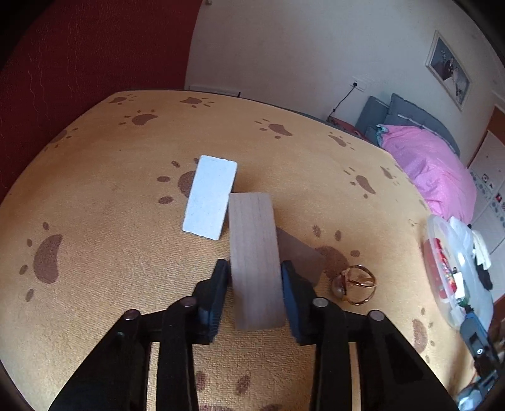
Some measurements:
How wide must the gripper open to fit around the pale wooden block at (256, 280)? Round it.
3 centimeters wide.

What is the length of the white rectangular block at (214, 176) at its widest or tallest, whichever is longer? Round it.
Around 6 centimeters, longest side.

